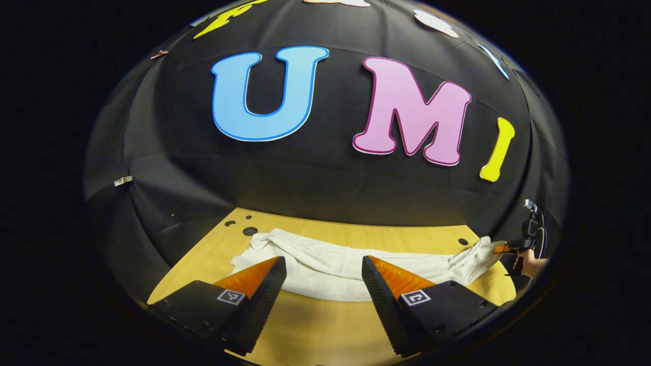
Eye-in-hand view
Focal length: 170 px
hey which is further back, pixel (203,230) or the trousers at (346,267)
Pixel (203,230) is the more distant one.
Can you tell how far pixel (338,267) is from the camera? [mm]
I'd say 394 millimeters.
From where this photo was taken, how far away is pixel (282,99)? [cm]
Close to 34.1 centimeters.
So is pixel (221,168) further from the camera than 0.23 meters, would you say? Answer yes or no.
Yes
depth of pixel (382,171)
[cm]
Looks like 43.7 centimeters.
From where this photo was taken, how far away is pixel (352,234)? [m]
Roughly 0.552 meters from the viewpoint.
